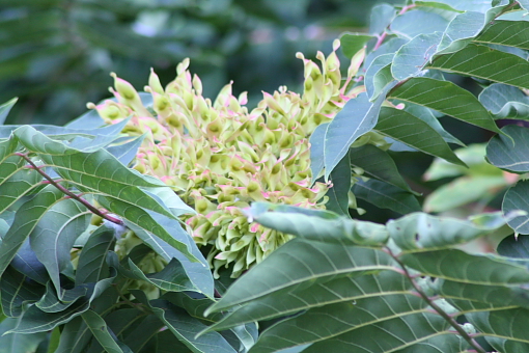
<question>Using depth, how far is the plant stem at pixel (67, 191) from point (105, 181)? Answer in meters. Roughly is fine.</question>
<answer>0.05 meters</answer>
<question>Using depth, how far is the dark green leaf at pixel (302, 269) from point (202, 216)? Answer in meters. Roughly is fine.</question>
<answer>0.16 meters</answer>
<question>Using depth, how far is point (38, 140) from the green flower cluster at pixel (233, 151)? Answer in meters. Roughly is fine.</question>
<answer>0.16 meters</answer>
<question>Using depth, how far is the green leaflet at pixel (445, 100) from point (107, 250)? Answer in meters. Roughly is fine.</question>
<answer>0.29 meters</answer>
